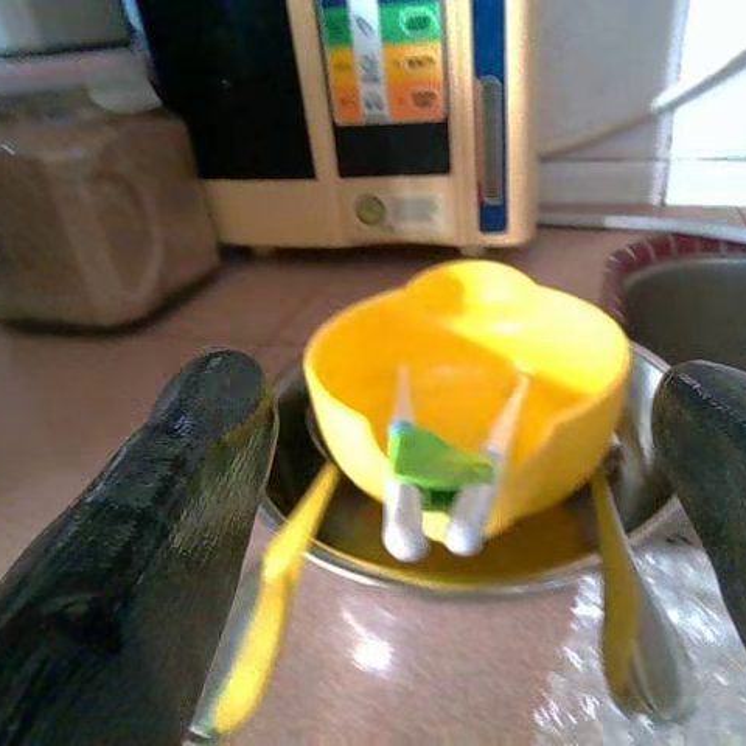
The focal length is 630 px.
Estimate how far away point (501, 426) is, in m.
0.19
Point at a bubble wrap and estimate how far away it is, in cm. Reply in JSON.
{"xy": [706, 625], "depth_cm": 15.8}
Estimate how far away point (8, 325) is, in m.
0.38
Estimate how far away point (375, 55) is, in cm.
34.6
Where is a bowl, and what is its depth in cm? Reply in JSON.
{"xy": [471, 325], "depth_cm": 27.0}
